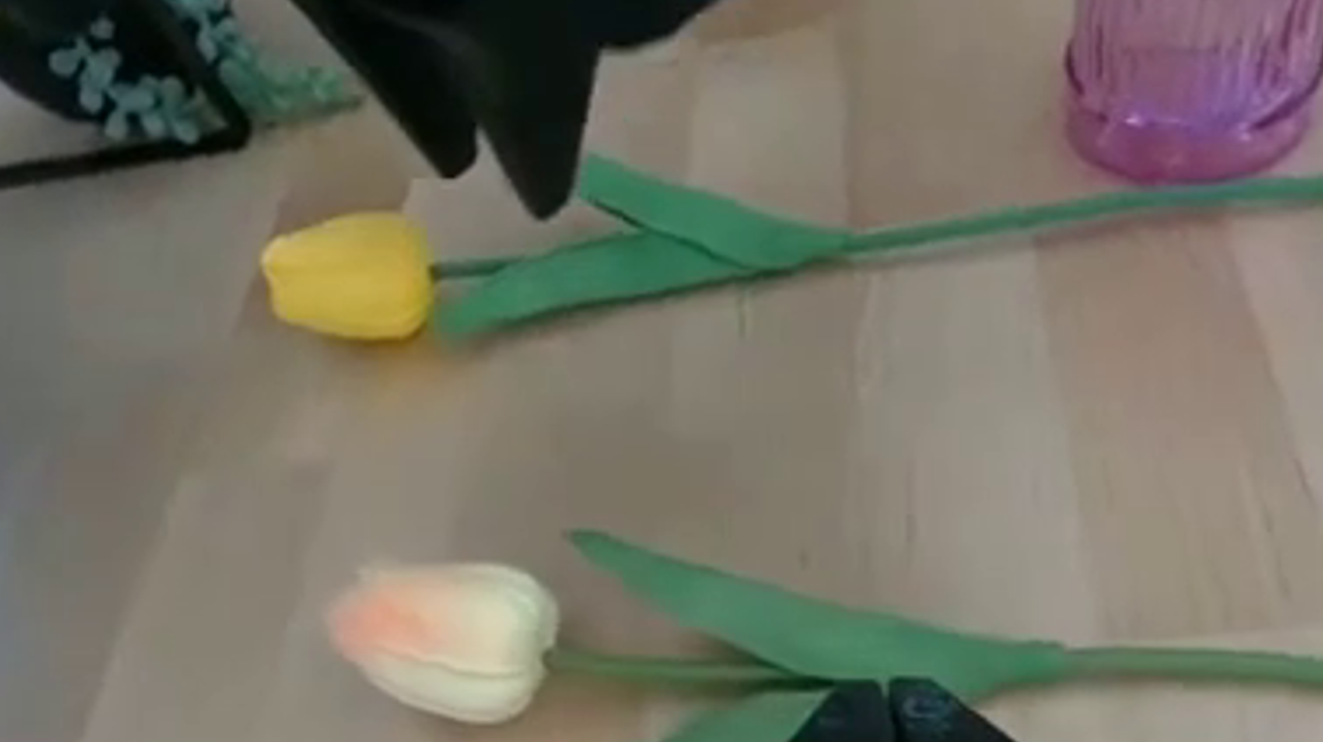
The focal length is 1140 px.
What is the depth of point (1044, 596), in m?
0.237
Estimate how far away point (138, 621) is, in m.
0.287
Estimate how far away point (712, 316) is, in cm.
30.4
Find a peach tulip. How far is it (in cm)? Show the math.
Location: (446, 638)
Opposite edges: (330, 644), (554, 644)
Size in pixels = 554 - 330 = 224 px
Physical size ≈ 4.7 cm
Distance from the camera = focal length · physical size / size in pixels = 1140 · 4.7 / 224 = 23.9 cm
